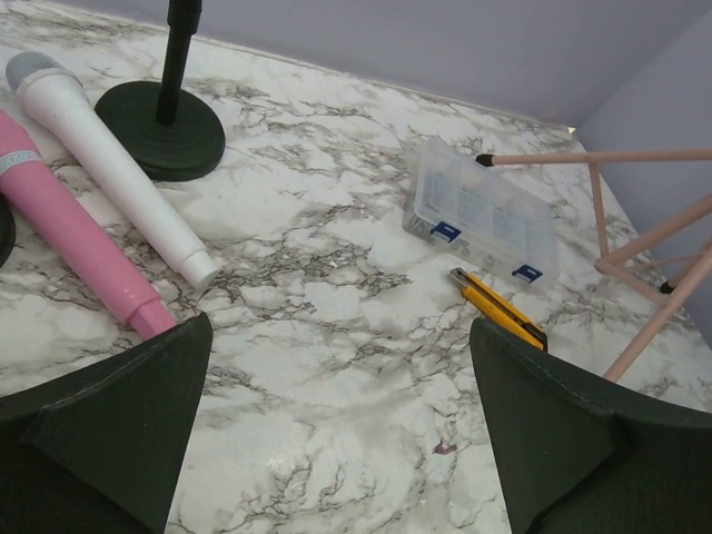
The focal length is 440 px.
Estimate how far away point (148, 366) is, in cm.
10.5
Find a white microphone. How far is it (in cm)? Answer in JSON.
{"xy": [52, 97], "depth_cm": 33.8}
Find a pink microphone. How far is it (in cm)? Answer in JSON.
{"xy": [30, 186], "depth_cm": 30.1}
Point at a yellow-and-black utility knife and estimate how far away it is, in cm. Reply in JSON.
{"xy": [475, 292], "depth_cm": 48.5}
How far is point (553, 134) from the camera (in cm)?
84.3
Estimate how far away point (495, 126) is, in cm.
74.8
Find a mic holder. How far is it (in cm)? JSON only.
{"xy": [169, 130], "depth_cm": 39.9}
